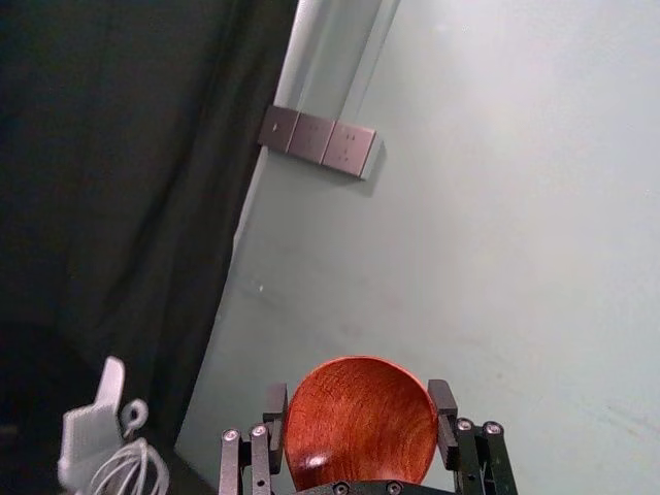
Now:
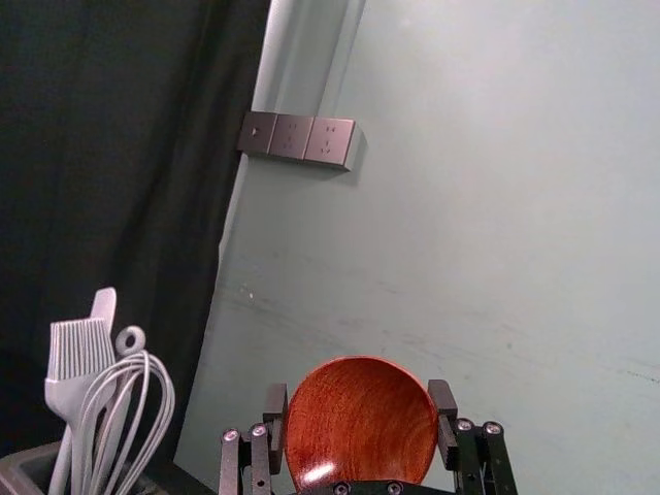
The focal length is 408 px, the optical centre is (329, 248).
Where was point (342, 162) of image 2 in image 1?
[359, 172]
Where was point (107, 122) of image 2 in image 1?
[130, 115]
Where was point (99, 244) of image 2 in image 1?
[119, 232]
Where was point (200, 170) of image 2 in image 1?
[219, 163]
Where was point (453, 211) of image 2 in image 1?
[463, 238]
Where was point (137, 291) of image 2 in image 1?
[154, 275]
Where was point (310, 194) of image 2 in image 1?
[325, 198]
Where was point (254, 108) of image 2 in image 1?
[276, 103]
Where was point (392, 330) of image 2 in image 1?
[390, 343]
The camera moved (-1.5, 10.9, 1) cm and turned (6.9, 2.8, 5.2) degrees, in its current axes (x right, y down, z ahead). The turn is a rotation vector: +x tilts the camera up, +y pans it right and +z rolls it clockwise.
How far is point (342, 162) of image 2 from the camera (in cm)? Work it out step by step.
Same point in image 1: (359, 172)
Lens distortion: small
Without the rotation = (359, 172) rotated by (-6.9, -2.8, -5.2) degrees = (334, 221)
Shift in y = 221 - 162 = 59 px
Pixels from centre = 221 - 248 = -27 px
Depth = (focal length × move down - pixels from centre × move ahead) / shift = (408 × 10.9 - (-27) × 1) / 59 = (4447.2 - (-27)) / 59 = 4474.2 / 59 = 75.8 cm
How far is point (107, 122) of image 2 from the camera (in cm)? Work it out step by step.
Same point in image 1: (130, 115)
Lens distortion: small
Without the rotation = (130, 115) rotated by (-6.9, -2.8, -5.2) degrees = (102, 184)
Shift in y = 184 - 122 = 62 px
Pixels from centre = 184 - 248 = -64 px
Depth = (focal length × move down - pixels from centre × move ahead) / shift = (408 × 10.9 - (-64) × 1) / 62 = (4447.2 - (-64)) / 62 = 4511.2 / 62 = 72.8 cm
